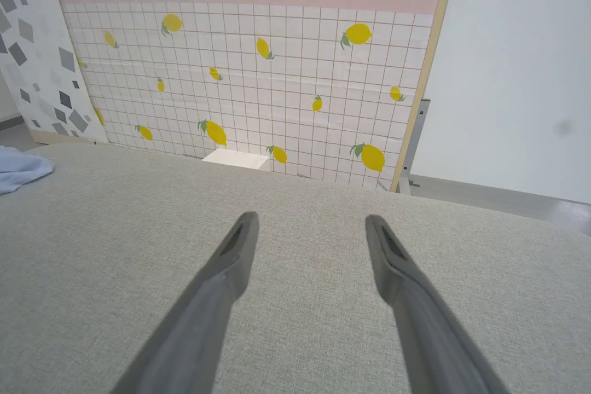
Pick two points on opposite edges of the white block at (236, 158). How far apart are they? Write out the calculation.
True span ≈ 23.8 cm
Edge pixels: (209, 154), (269, 163)
Span in the image = sqrt((269 - 209)^2 + (163 - 154)^2) = 61 px
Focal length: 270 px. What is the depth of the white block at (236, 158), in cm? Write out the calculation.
Depth = focal length * true span / span in the image = 270 * 23.8 / 61 = 105.3 cm
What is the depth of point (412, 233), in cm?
34.3
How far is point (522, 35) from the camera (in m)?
0.77
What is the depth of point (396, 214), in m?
0.38
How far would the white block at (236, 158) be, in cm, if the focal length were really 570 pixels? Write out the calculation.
Depth = focal length * true span / span in the image = 570 * 23.8 / 61 = 222.4 cm
